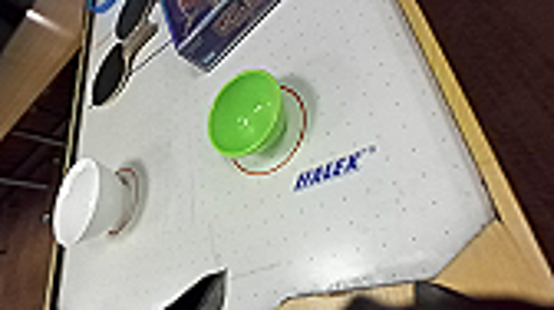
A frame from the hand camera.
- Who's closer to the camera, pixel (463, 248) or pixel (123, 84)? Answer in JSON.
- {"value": "pixel (463, 248)"}
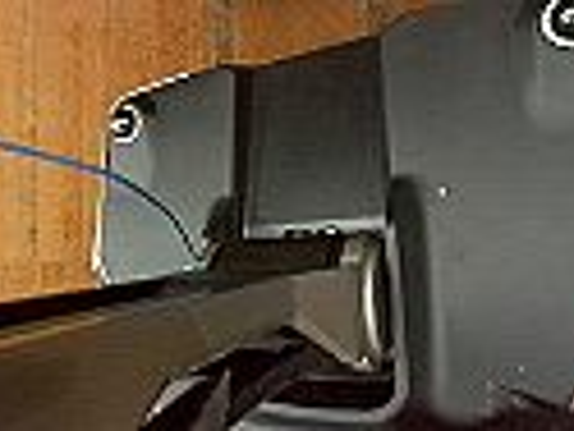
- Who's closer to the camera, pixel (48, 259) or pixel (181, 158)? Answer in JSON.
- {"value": "pixel (181, 158)"}
